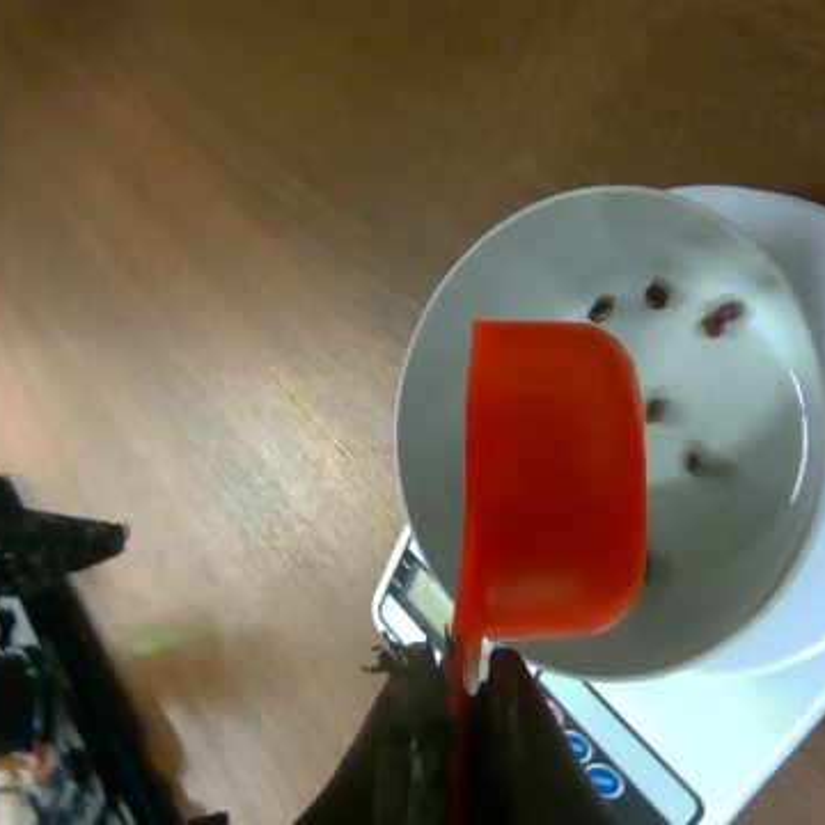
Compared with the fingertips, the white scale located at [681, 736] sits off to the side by 2.5 in to the right.
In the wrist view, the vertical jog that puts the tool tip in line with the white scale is 4.5 in down.
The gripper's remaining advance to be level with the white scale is 3.7 in.
